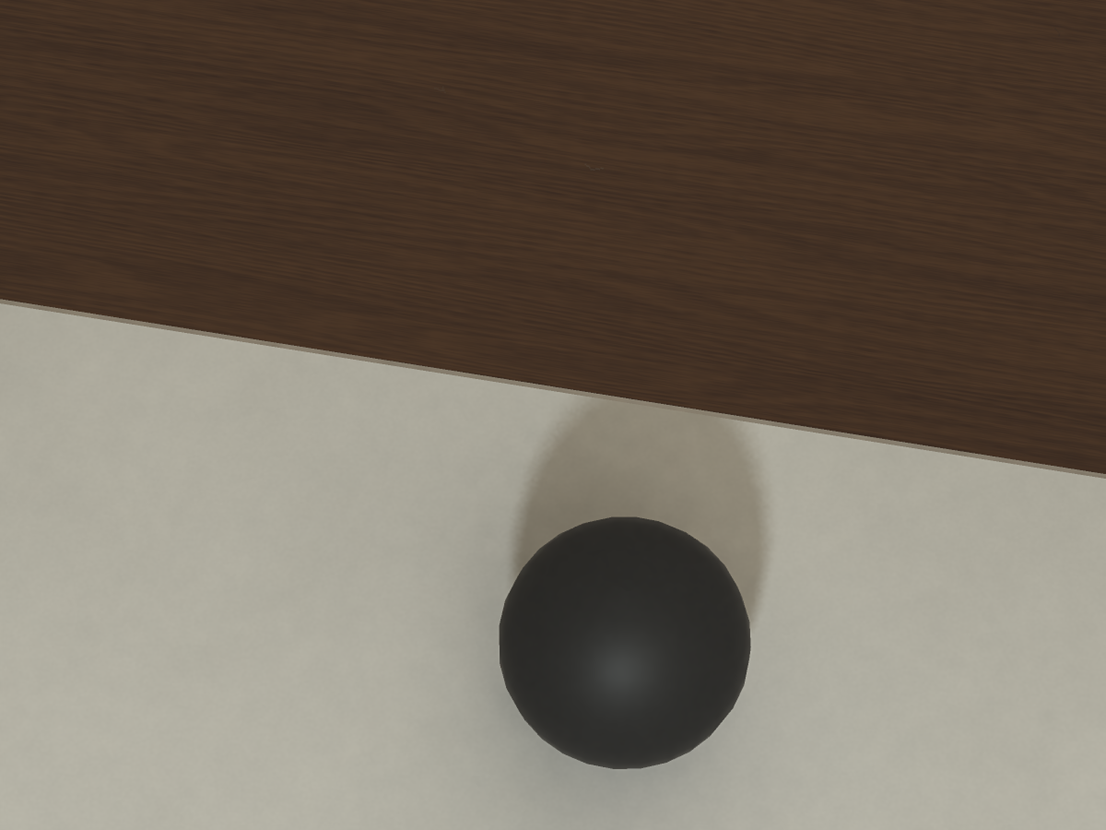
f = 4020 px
Q: Need depth of the ball located at 624,643 from the camera. (in mm) Just the number.
A: 614
Q: Need depth of the spot at 574,745 from the camera. (in mm) Just the number.
A: 624
Q: Need depth of the spot at 619,674 from the camera. (in mm) Just the number.
A: 614
Q: Need depth of the spot at 165,4 from the camera. (in mm) Just the number.
A: 1552
